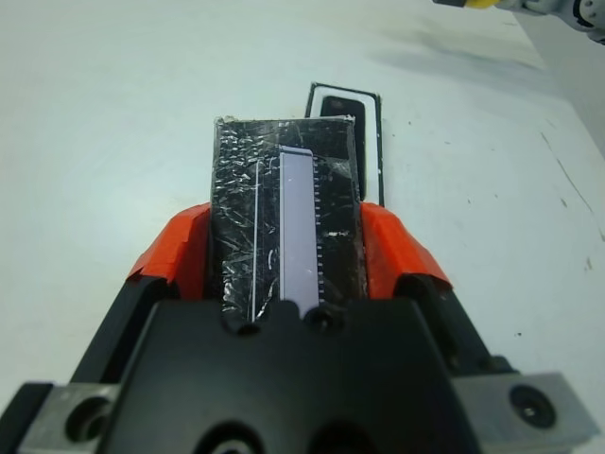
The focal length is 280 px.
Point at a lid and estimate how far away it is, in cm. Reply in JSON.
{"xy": [283, 217], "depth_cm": 10.9}
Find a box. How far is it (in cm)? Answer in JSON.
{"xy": [376, 141], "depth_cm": 16.9}
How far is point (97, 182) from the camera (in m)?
0.161
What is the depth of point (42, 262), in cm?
13.3
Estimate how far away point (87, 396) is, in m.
0.050
